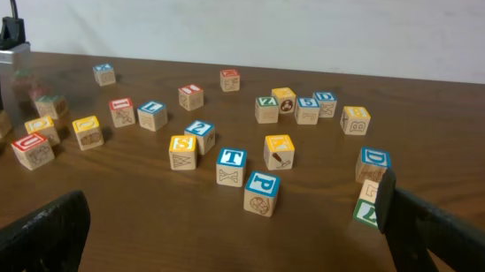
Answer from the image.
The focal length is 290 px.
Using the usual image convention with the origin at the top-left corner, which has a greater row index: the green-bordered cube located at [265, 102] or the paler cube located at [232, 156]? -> the paler cube
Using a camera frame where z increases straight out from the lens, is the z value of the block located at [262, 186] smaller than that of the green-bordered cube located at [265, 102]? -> yes
